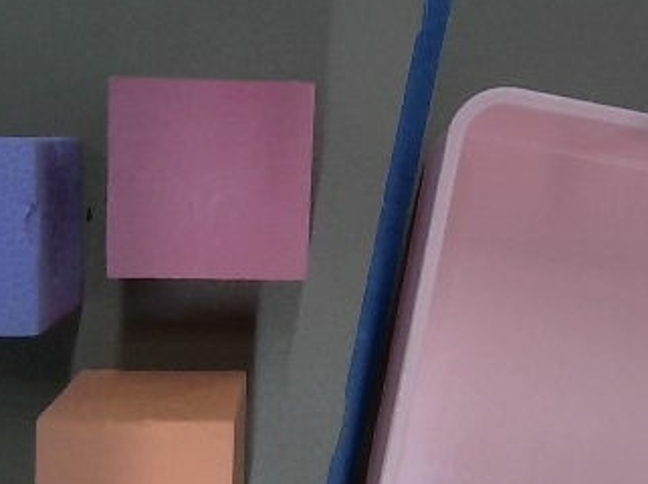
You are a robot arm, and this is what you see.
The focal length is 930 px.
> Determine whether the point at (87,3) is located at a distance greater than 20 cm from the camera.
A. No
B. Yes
B
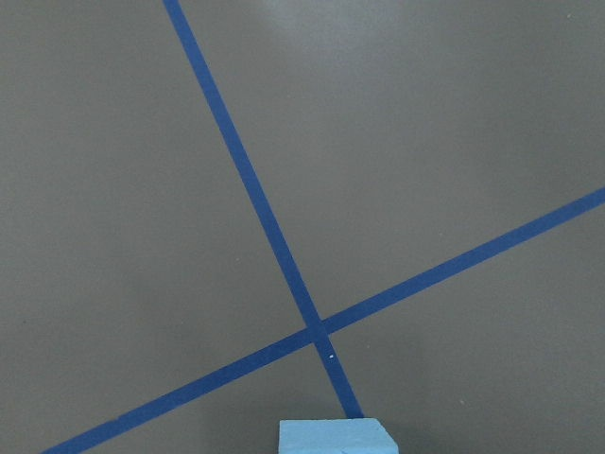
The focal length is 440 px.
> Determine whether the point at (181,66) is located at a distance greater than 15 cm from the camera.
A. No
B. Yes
B
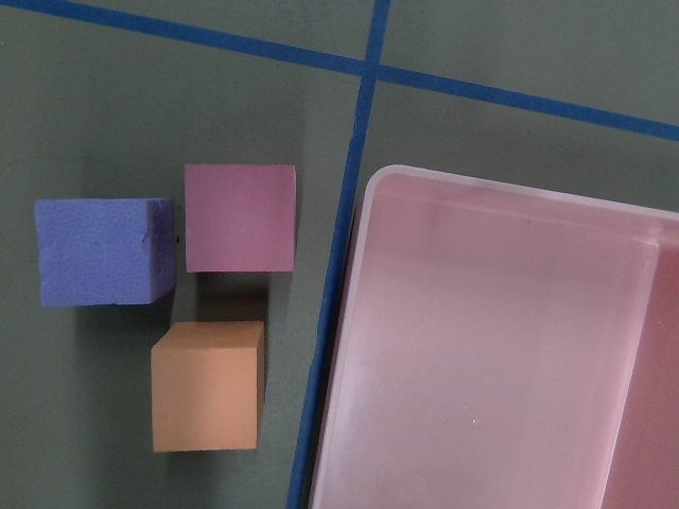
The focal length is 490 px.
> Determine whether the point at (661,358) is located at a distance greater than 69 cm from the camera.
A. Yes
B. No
B
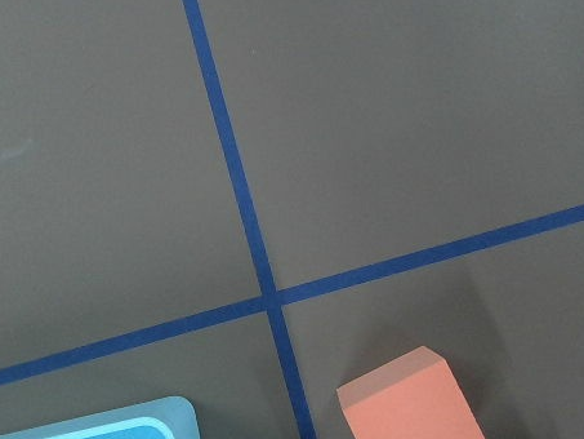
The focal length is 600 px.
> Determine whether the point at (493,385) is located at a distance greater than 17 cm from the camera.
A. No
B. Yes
B
